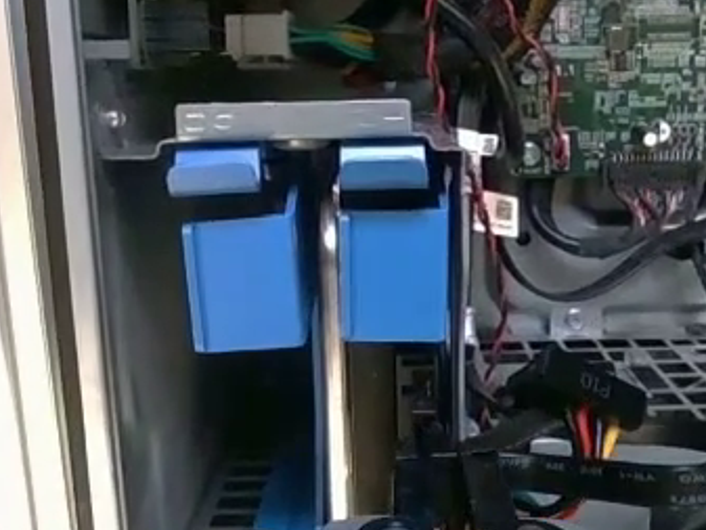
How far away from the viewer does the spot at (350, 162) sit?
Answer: 6.0 inches.
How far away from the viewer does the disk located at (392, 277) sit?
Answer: 6.3 inches.
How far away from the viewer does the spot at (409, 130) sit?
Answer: 6.1 inches.
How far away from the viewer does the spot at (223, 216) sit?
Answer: 6.5 inches.
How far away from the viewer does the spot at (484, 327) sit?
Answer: 11.7 inches.
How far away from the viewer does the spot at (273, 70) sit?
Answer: 8.5 inches.
